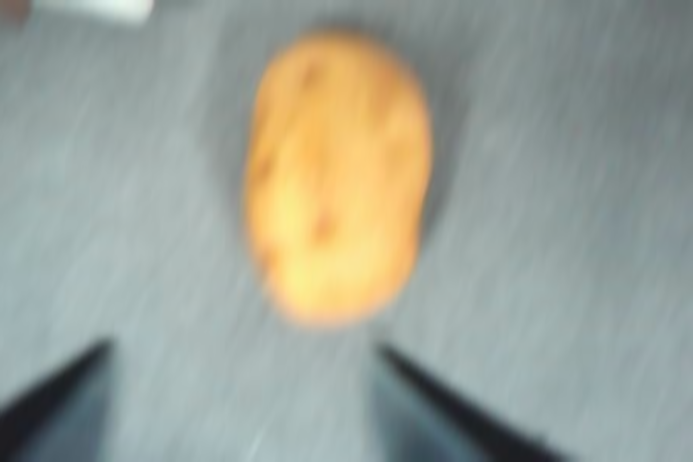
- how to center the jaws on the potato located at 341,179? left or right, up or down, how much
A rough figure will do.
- Correction is 3 cm right and 0 cm up.
